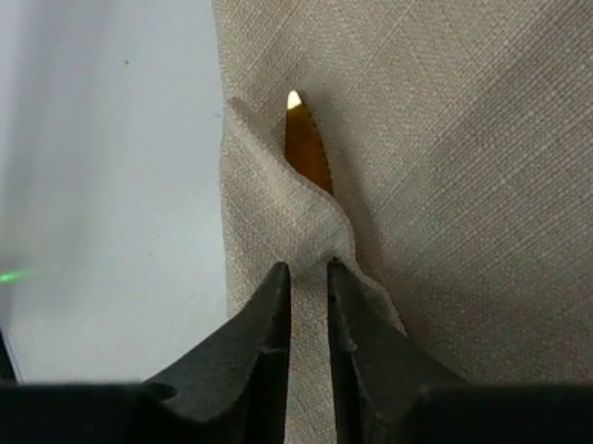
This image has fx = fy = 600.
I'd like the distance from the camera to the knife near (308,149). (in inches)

5.9 in

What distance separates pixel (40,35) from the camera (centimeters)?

29.1 cm

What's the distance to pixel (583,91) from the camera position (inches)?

3.7 in

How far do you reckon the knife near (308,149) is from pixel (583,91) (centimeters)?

7.0 cm

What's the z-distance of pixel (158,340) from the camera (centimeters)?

25.1 cm

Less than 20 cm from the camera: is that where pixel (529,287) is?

yes

